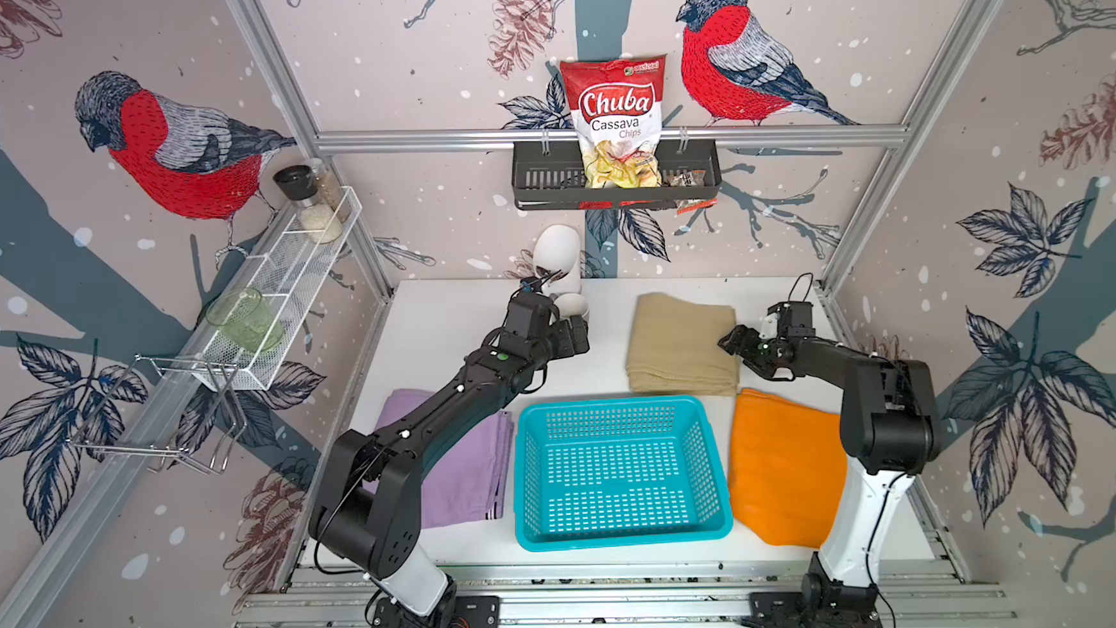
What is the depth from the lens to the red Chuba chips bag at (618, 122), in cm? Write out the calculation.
Edge pixels: (574, 122), (661, 122)
Actual size ~ 15.7 cm
Apparent size = 661 - 574 = 87 px
Focal length ~ 470 px
Depth = focal length * actual size / apparent size = 470 * 15.7 / 87 = 84.8 cm
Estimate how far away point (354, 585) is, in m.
0.815
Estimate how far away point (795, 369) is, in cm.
79.8
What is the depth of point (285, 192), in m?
0.806
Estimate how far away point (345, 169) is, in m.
1.015
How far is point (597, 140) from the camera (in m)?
0.846
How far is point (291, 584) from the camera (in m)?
0.816
